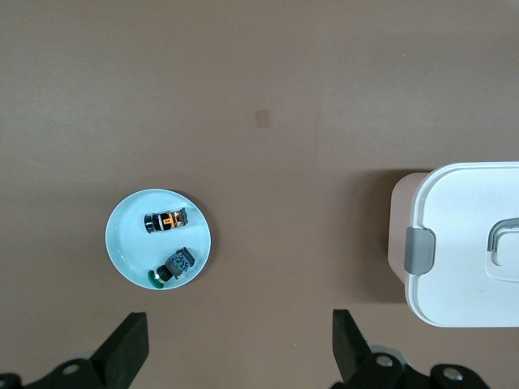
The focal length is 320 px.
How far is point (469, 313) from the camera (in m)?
0.440
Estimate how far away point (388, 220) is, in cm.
57.0
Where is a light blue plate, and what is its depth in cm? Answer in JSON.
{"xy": [138, 251], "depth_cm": 56.8}
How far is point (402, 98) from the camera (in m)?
0.537
